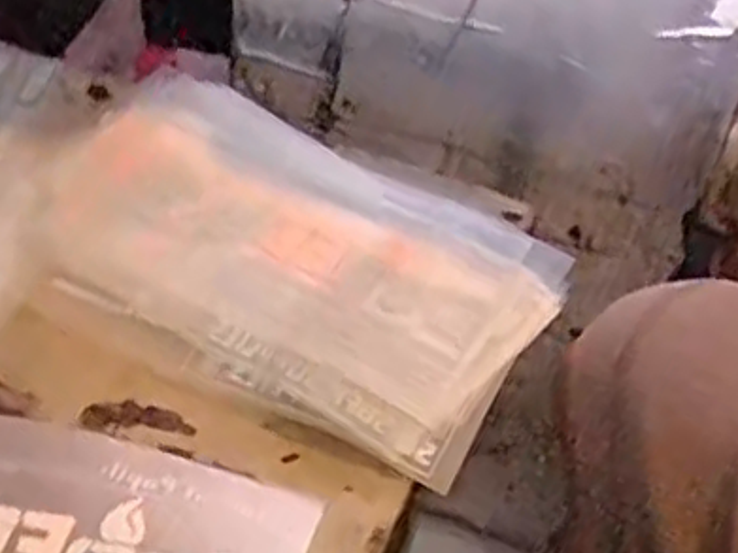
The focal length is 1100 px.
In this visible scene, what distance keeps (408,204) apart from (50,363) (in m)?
0.202

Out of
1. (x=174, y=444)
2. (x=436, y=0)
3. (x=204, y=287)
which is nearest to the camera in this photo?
(x=174, y=444)

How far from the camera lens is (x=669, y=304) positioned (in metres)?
0.486

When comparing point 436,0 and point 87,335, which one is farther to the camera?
point 436,0

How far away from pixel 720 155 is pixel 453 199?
17.4cm

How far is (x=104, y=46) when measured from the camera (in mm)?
1143

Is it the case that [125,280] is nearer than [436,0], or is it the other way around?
[125,280]

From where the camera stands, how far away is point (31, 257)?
1.836ft

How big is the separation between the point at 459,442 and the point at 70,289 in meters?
0.210

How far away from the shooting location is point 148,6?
1118 millimetres

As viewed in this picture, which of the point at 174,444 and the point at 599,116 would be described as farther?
the point at 599,116

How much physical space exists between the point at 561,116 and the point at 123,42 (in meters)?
0.606

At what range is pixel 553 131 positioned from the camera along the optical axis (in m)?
0.688

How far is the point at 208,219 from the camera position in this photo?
572 millimetres

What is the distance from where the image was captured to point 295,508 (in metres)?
0.434

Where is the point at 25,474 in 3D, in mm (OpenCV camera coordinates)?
(-140, 80, 434)

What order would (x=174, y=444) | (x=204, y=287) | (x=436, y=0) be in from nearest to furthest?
(x=174, y=444) → (x=204, y=287) → (x=436, y=0)

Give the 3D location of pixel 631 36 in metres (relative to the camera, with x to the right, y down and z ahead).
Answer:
(0.144, -0.131, 0.632)

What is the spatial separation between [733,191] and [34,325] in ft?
1.348

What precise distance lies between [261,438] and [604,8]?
31.0 cm

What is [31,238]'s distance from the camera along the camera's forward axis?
568 millimetres

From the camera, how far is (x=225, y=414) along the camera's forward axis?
497 millimetres

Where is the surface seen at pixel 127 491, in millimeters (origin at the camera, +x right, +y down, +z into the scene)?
(-97, 86, 429)
